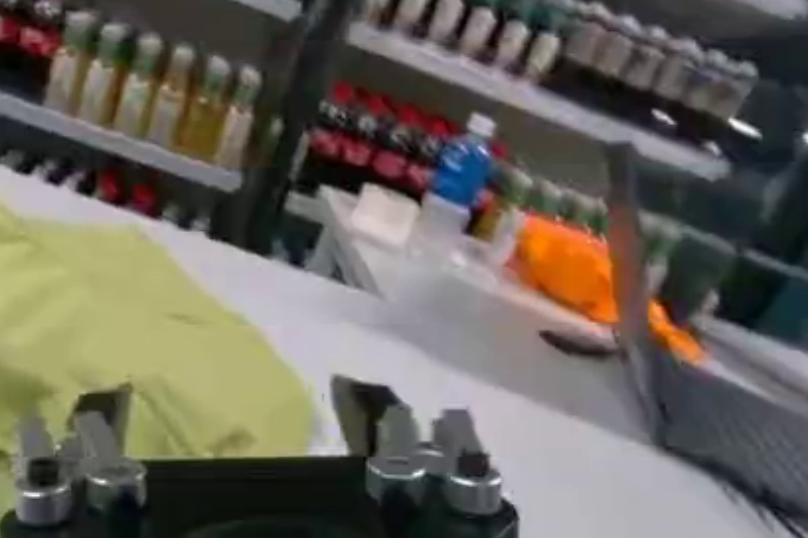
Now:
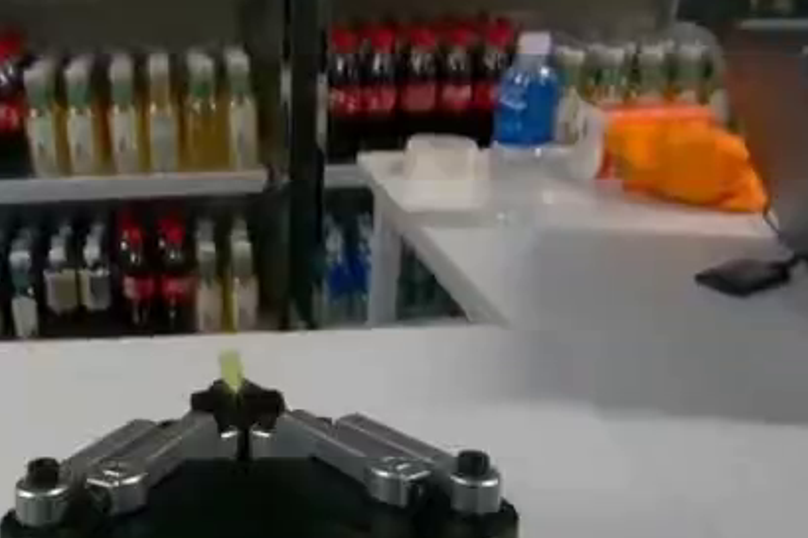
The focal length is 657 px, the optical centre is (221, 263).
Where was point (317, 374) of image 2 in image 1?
[232, 270]
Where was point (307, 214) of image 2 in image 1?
[262, 229]
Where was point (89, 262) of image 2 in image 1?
hidden
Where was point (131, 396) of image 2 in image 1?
[89, 228]
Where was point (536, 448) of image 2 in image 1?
[371, 353]
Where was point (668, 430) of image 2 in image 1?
[467, 380]
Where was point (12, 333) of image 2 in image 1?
out of view
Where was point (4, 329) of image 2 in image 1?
out of view
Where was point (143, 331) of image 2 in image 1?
hidden
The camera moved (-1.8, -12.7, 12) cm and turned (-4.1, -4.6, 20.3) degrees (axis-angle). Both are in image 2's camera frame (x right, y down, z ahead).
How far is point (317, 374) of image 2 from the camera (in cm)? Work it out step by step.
Same point in image 1: (232, 270)
Lens distortion: small
Corrected for the turn = (232, 270) rotated by (4.1, 4.6, -20.3) degrees = (277, 210)
Disparity in y = 210 - 374 = -164 px
Pixels from centre = 210 - 263 = -53 px
Depth = (focal length * move down - pixels from centre * move ahead) / disparity = (657 * (-12.7) - (-53) * 12) / (-164) = (-8343.9 - (-636)) / (-164) = -7707.9 / (-164) = 47.0 cm
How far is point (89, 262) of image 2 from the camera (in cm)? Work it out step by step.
Same point in image 1: hidden, so can't triangulate
Depth: about 125.0 cm
